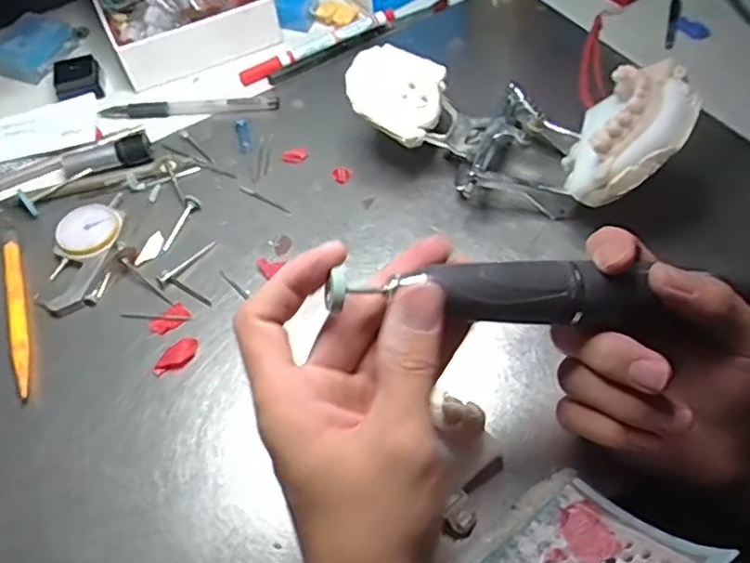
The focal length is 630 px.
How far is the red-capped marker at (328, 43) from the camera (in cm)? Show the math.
Edges: (241, 84), (394, 12)
True size across the view ≈ 13.4 cm
Size in the image = sqrt((394 - 241)^2 + (84 - 12)^2) = 169 px
Distance = focal length * true size / size in the image = 630 * 13.4 / 169 = 50.0 cm
